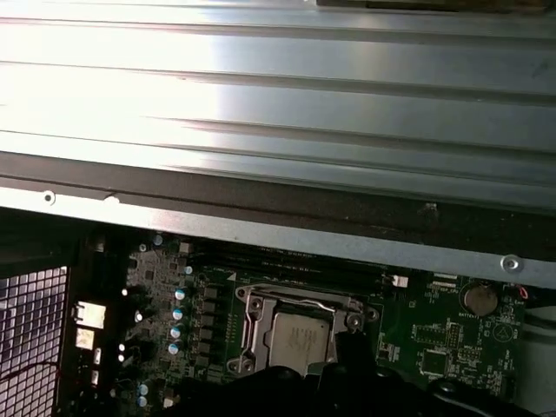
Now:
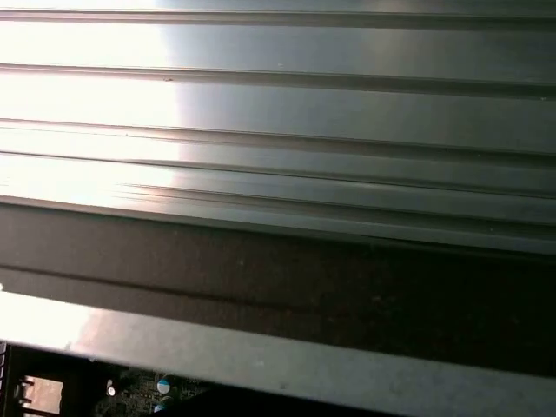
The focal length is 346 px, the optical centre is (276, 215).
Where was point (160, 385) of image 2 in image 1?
[175, 313]
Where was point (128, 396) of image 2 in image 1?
[151, 323]
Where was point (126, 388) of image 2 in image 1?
[149, 317]
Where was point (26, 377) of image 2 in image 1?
[79, 302]
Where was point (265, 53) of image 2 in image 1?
[265, 59]
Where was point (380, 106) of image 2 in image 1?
[354, 106]
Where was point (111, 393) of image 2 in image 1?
[139, 319]
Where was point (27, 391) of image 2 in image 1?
[79, 312]
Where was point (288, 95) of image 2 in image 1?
[283, 95]
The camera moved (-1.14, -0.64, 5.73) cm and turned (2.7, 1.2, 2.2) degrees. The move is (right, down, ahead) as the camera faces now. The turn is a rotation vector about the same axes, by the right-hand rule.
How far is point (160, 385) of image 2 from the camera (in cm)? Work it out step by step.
Match in image 1: (175, 313)
Lens distortion: small
Corrected for the turn = (175, 313) rotated by (-2.7, -1.2, -2.2) degrees = (170, 336)
Parallax in y = 336 − 385 = -49 px
Pixels from centre = 336 − 215 = 121 px
Depth = (focal length × move down − pixels from centre × move ahead) ÷ parallax = (346 × (-0.64) − 121 × 5.73) ÷ (-49) = (-221.44 − 693.33) ÷ (-49) = -914.77 ÷ (-49) = 18.7 cm
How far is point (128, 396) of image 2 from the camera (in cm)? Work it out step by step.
Match in image 1: (151, 323)
Lens distortion: small
Corrected for the turn = (151, 323) rotated by (-2.7, -1.2, -2.2) degrees = (145, 347)
Parallax in y = 347 − 396 = -49 px
Pixels from centre = 347 − 215 = 132 px
Depth = (focal length × move down − pixels from centre × move ahead) ÷ parallax = (346 × (-0.64) − 132 × 5.73) ÷ (-49) = (-221.44 − 756.36) ÷ (-49) = -977.8 ÷ (-49) = 20.0 cm
